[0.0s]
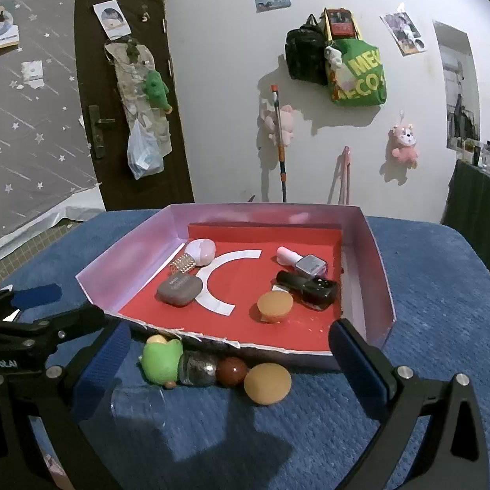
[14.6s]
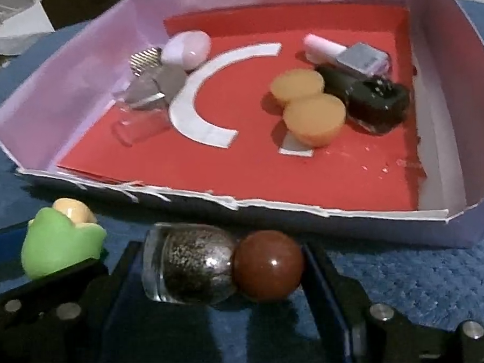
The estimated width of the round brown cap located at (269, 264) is 2.5 cm.
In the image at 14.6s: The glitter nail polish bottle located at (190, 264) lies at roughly 10.7 cm from the camera.
